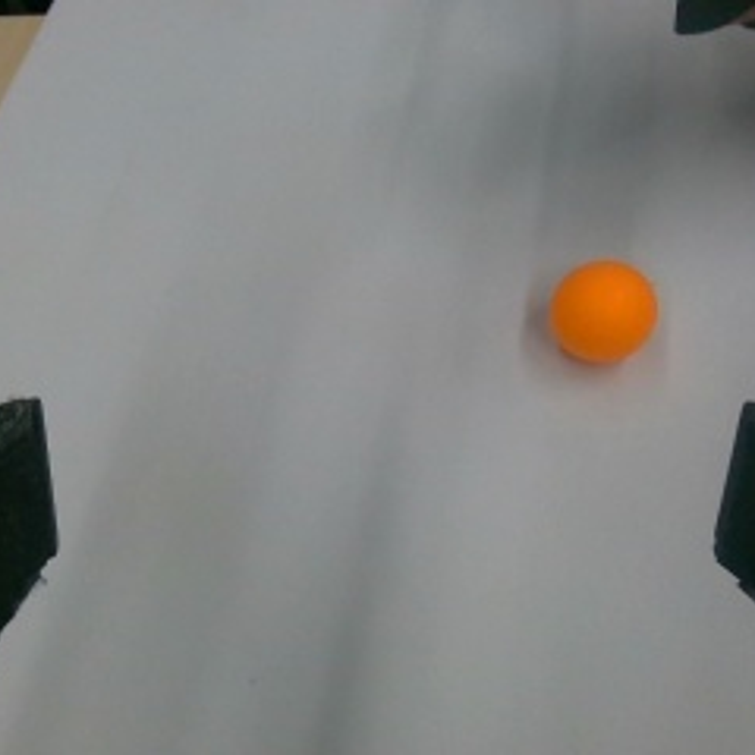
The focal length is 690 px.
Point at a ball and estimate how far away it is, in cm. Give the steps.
Position in the image: (602, 313)
Edges: (563, 352), (640, 274)
Size in pixels = sqrt((640 - 563)^2 + (352 - 274)^2) = 110 px
Physical size: about 4.1 cm
Distance from the camera = focal length * physical size / size in pixels = 690 * 4.1 / 110 = 25.7 cm
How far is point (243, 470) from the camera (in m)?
0.294
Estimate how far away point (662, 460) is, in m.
0.263
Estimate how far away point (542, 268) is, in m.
0.308
